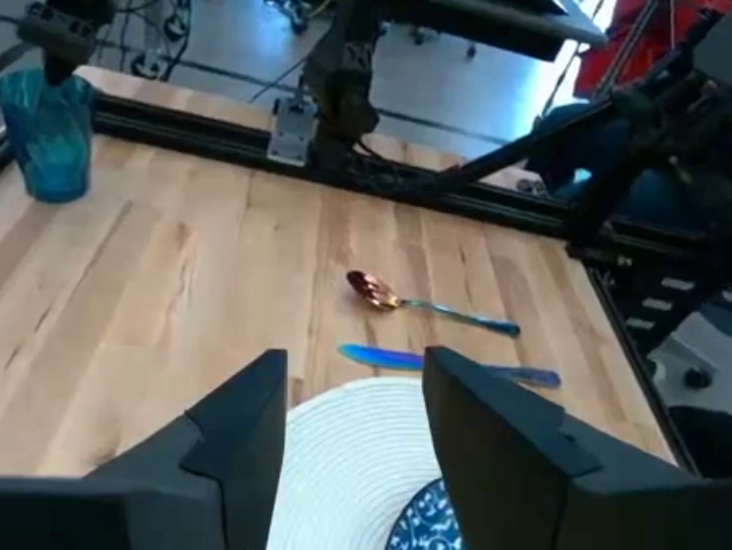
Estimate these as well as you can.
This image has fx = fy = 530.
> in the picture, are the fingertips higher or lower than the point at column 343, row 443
The fingertips are higher in the picture.
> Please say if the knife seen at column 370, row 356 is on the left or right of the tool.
Confirmed: right.
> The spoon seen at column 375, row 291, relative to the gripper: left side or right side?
The spoon seen at column 375, row 291? right.
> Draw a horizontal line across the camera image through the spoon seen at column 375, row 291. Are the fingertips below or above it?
In the camera image, the fingertips are below the spoon seen at column 375, row 291.
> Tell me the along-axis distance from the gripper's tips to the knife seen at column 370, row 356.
Around 34.8 cm to go.
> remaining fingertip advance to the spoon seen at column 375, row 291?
41.5 cm along the approach axis.
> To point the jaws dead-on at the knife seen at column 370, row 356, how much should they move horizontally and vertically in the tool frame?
Aligning the claw with the knife seen at column 370, row 356 in the end effector's frame takes 4.4 cm to the right and 18.0 cm down.
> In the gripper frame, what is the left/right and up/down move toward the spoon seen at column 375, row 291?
Shift 5.4 cm to the right and 14.0 cm down.
